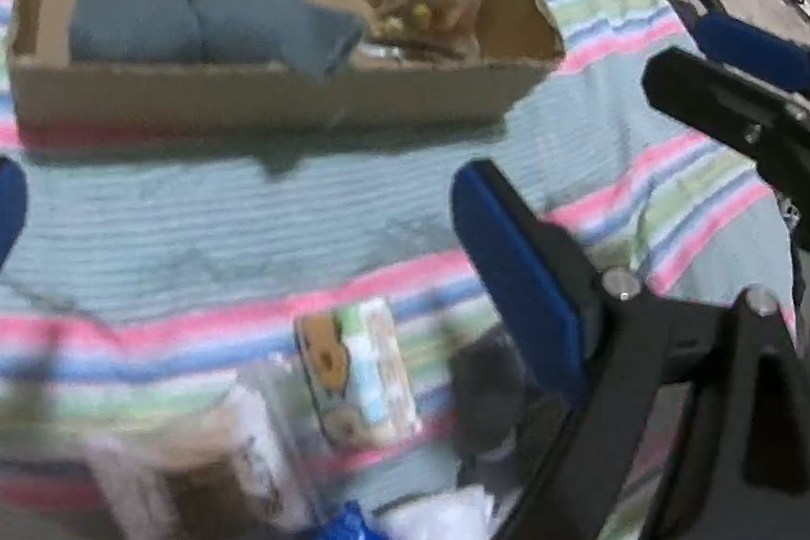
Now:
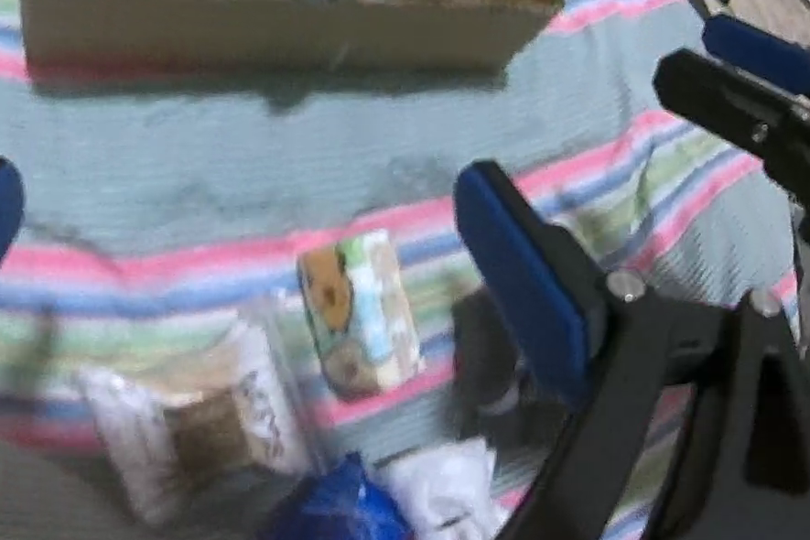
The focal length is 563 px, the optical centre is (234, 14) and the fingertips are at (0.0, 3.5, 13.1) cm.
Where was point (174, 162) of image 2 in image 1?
[169, 231]
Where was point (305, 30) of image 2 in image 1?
[300, 99]
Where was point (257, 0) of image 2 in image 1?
[250, 74]
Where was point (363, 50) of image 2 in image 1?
[360, 112]
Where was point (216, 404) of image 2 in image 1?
[215, 468]
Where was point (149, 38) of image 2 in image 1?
[141, 110]
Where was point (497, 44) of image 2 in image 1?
[496, 98]
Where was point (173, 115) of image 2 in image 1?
[167, 184]
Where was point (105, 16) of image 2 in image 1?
[95, 92]
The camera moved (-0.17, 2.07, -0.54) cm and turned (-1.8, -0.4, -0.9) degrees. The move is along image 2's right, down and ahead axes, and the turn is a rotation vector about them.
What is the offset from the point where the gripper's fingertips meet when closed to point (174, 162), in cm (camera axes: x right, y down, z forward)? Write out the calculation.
Match in image 1: (169, 231)
Lens distortion: too large to triangulate
Depth ≈ 22.6 cm
Right of the camera ≈ -2.5 cm
Down from the camera ≈ 6.1 cm
From the fingertips = (right, down, depth) − fingertips = (-2.5, 6.1, 22.6) − (0.0, 3.5, 13.1) = (-2.5, 2.6, 9.5) cm
Between the fingers? no
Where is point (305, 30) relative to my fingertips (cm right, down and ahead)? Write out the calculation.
Match in image 1: (300, 99)
Lens distortion: small
With the camera's turn undone = (300, 99) rotated by (1.8, 0.4, 0.9) degrees = (302, 82)
Shift in y = 82 − 30 = 52 px
Pixels from centre = 82 − 14 = 68 px
Depth = (focal length × move down − pixels from centre × move ahead) / shift = (563 × 2.07 − 68 × (-0.54)) / 52 = (1165.41 − (-36.72)) / 52 = 1202.13 / 52 = 23.1 cm
Right of the camera = (x − centre x) × depth / focal length = (305 − 234) × 23.1 / 563 = 2.9 cm
Down from the camera = (y − centre y) × depth / focal length = (30 − 14) × 23.1 / 563 = 0.7 cm
From the fingertips = (right, down, depth) − fingertips = (2.9, 0.7, 23.1) − (0.0, 3.5, 13.1) = (2.9, -2.8, 10.0) cm
Between the fingers? no
